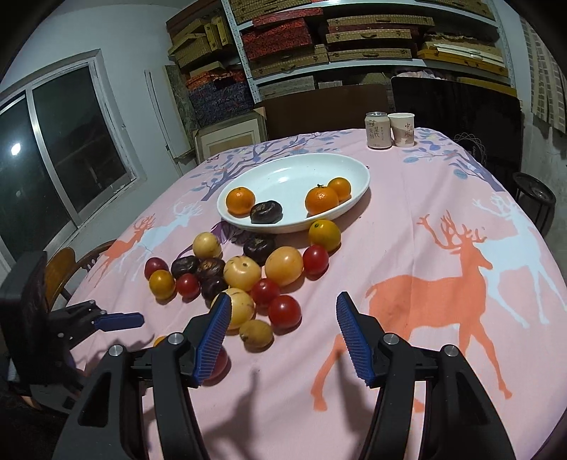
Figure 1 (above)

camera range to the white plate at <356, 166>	35.4 cm
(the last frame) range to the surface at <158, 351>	6.4 cm
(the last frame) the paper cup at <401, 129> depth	42.9 cm
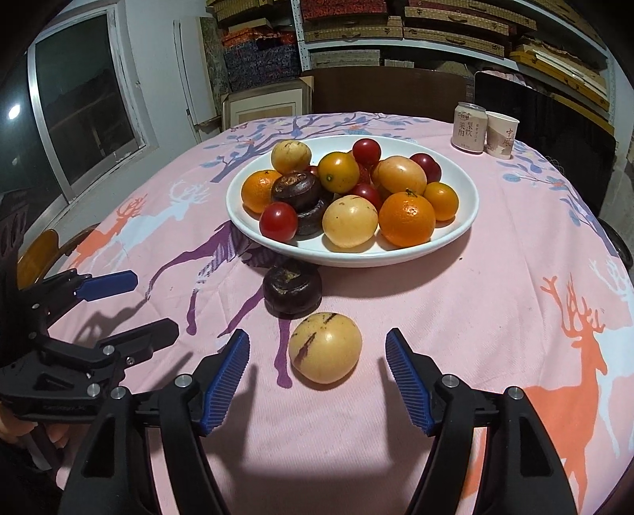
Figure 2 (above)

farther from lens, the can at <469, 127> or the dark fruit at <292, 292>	the can
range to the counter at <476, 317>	14.1 cm
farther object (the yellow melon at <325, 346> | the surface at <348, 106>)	the surface at <348, 106>
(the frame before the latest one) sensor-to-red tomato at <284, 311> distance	18.0 cm
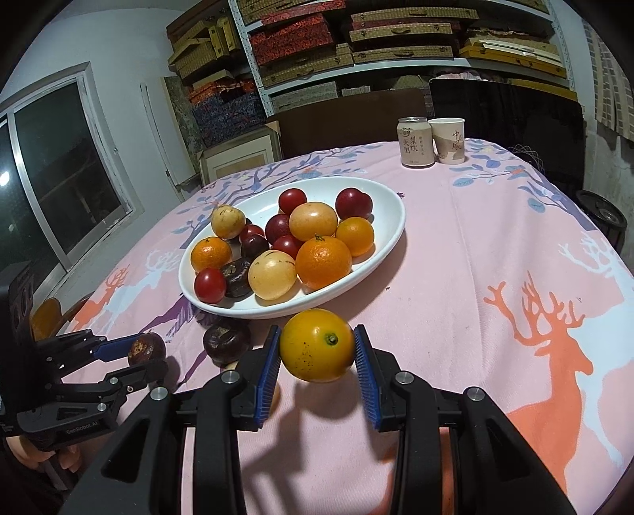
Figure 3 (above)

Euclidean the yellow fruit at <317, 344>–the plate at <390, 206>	19.6 cm
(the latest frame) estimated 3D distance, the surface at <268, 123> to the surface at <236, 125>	31.3 cm
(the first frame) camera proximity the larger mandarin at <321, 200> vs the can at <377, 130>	the larger mandarin
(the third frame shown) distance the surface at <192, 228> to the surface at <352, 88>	119.8 cm
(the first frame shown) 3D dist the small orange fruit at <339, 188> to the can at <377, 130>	28.3 cm
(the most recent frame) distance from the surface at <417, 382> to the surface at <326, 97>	144.5 cm
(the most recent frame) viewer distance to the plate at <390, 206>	24.8 cm
